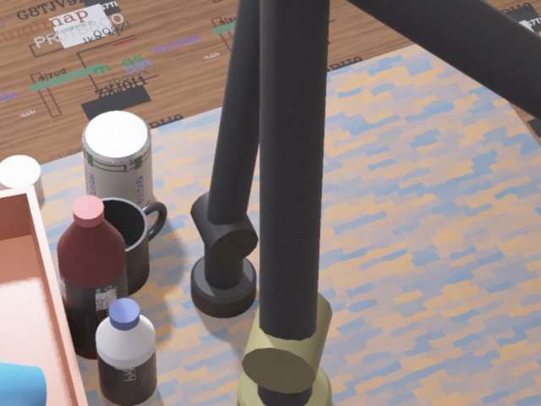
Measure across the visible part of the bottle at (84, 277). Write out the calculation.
Actual size ≈ 6.6 cm
Opposite edges: (60, 280), (126, 274)
Apparent size = √((126 − 60)² + (280 − 274)²) = 66 px
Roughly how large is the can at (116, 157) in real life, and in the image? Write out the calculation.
Actual size ≈ 9.3 cm
Opposite edges: (115, 111), (118, 197)
Apparent size = √((118 − 115)² + (197 − 111)²) = 86 px
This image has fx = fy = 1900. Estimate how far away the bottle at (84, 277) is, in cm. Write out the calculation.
Distance = focal length × actual size / apparent size = 1900 × 6.6 / 66 = 190.0 cm
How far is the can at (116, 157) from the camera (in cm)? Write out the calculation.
Distance = focal length × actual size / apparent size = 1900 × 9.3 / 86 = 205.5 cm
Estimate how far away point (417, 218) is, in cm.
211.7
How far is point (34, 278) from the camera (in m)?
2.046
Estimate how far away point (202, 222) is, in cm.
193.8
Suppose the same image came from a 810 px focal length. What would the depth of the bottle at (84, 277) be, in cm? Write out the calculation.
Distance = focal length × actual size / apparent size = 810 × 6.6 / 66 = 81.0 cm
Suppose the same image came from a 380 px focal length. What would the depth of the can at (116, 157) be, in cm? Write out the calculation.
Distance = focal length × actual size / apparent size = 380 × 9.3 / 86 = 41.1 cm
